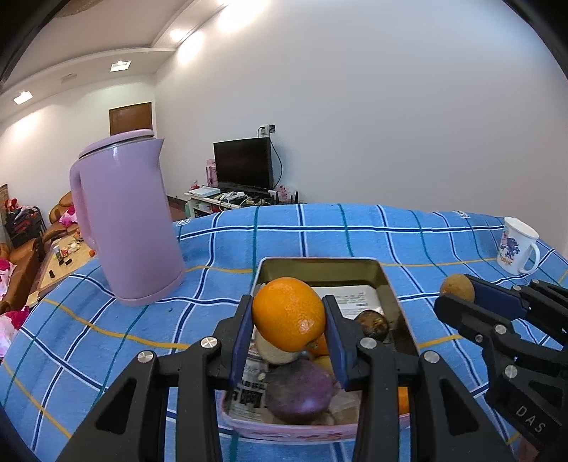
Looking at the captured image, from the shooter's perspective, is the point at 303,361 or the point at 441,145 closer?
the point at 303,361

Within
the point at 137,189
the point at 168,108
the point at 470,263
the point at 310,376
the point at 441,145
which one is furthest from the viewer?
the point at 168,108

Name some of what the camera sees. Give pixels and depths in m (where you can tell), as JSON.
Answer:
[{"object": "tall lilac kettle", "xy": [131, 220], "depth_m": 0.219}, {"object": "pale fruit", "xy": [273, 350]}, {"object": "blue checked cloth", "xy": [355, 230], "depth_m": 0.370}, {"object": "white flowered mug", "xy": [516, 249]}, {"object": "pink tin tray", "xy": [319, 262], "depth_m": 0.274}, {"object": "dark brown fruit", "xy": [372, 323], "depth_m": 0.195}]

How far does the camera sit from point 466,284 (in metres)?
0.099

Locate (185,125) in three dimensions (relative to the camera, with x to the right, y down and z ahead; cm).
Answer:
(-142.8, -168.9, 252.3)

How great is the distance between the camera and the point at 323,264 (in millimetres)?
274

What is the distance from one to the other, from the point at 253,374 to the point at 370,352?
0.137m

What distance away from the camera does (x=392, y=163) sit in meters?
1.202

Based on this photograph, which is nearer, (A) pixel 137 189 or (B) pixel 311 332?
(B) pixel 311 332

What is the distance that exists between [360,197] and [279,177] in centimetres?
74.6

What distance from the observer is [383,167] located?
1250 millimetres

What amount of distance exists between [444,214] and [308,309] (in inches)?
17.83

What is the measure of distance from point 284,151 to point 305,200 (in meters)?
0.452

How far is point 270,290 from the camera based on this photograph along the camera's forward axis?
105mm

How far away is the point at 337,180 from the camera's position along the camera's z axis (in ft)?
4.960

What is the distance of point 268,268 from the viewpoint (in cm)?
27.8

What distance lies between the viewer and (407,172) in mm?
1164

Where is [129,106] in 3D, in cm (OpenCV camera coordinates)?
(-293.3, -257.5, 263.6)
